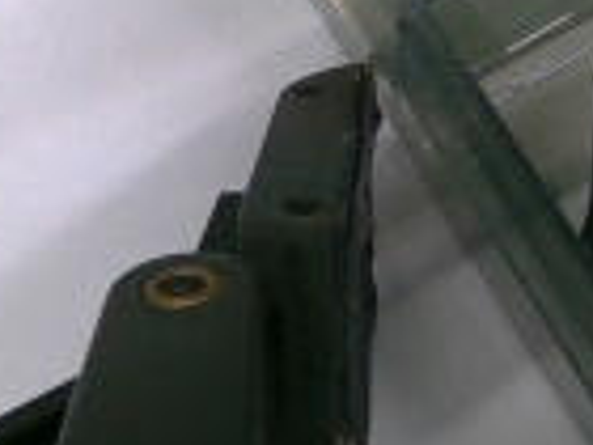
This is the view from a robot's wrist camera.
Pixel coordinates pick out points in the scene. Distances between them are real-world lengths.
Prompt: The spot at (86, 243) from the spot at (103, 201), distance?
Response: About 5 mm apart.

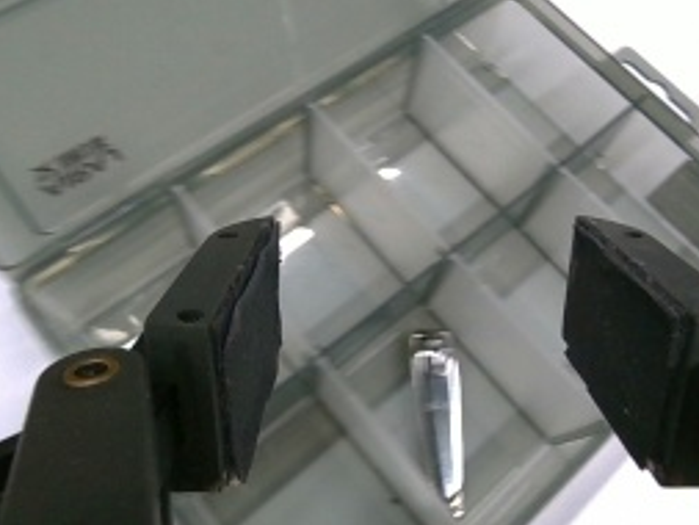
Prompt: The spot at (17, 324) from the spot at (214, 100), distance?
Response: About 104 mm apart.

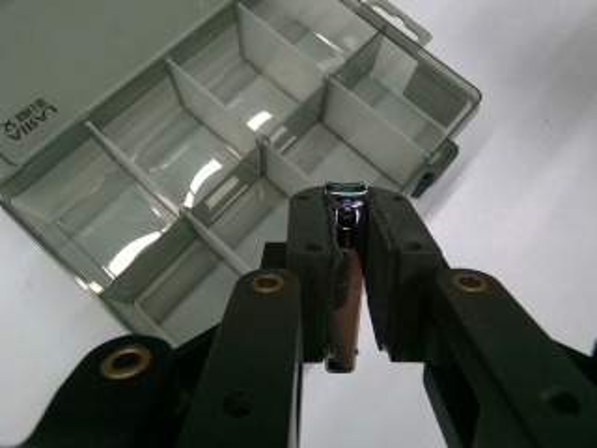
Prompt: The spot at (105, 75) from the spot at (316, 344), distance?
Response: About 226 mm apart.

